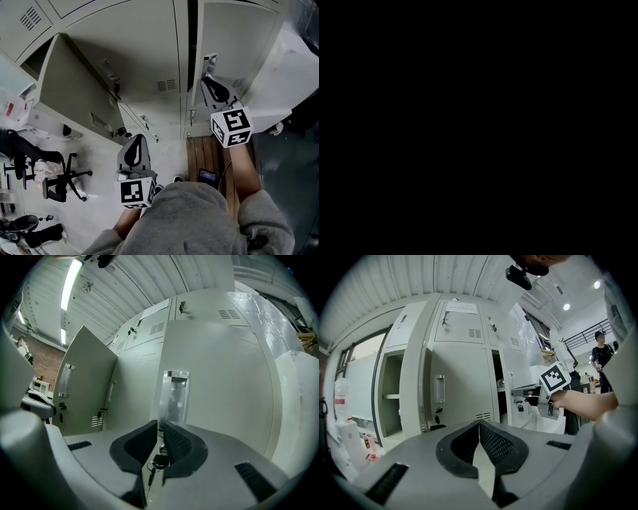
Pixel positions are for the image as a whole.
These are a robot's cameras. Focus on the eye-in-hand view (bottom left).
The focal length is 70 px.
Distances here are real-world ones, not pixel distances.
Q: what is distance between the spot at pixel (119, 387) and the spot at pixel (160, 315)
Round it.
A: 0.42 m
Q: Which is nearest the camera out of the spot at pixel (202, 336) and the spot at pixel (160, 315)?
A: The spot at pixel (202, 336)
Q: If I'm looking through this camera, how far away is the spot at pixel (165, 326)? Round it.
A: 0.27 m
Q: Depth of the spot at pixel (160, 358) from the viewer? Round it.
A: 0.23 m
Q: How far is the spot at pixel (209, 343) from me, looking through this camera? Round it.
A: 0.17 m
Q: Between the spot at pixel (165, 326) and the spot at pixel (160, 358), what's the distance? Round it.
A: 0.17 m
